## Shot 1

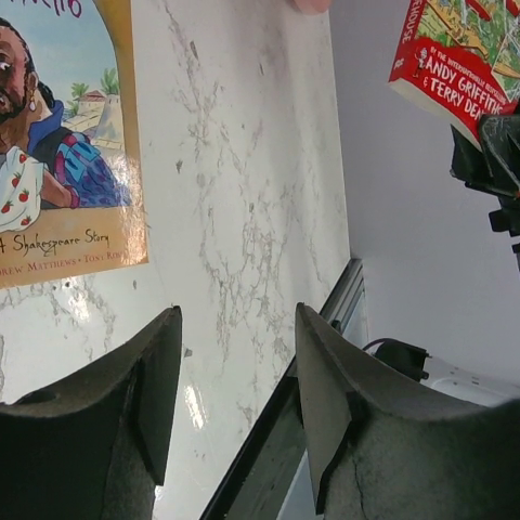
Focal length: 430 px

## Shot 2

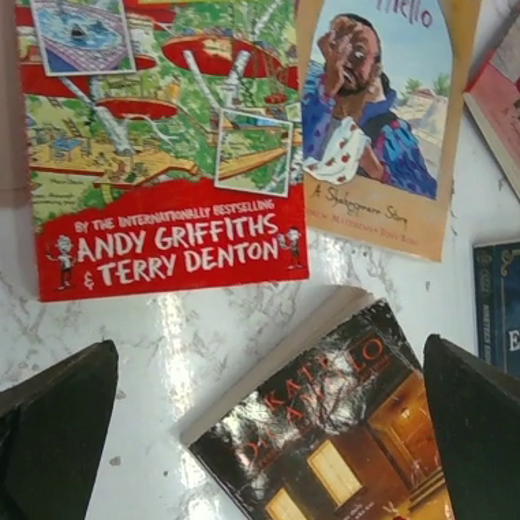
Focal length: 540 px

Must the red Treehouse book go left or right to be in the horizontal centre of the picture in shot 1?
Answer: left
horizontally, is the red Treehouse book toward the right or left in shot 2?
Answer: left
